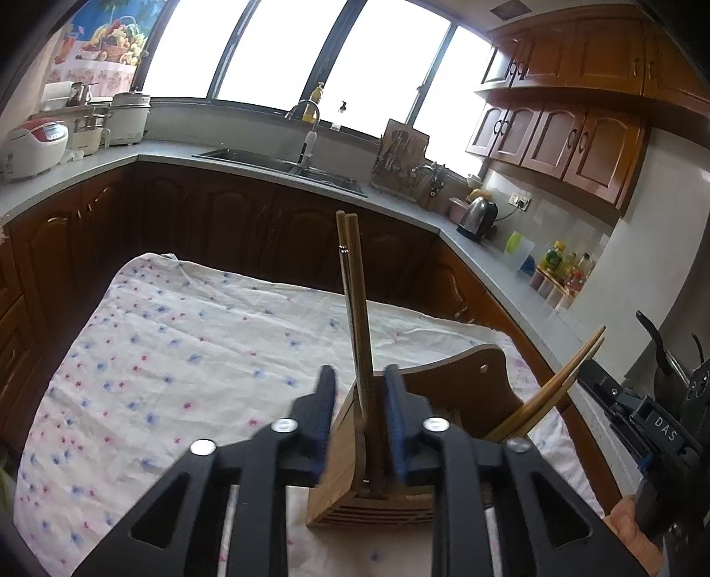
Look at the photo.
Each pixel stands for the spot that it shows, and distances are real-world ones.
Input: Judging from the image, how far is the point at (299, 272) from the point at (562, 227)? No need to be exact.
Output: 133 cm
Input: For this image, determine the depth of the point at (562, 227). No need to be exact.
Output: 105 cm
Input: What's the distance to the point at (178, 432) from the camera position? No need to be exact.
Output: 19 cm
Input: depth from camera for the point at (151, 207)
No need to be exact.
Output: 90 cm
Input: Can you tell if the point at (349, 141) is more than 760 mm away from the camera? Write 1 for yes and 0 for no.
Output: 1
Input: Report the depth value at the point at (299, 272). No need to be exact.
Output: 122 cm
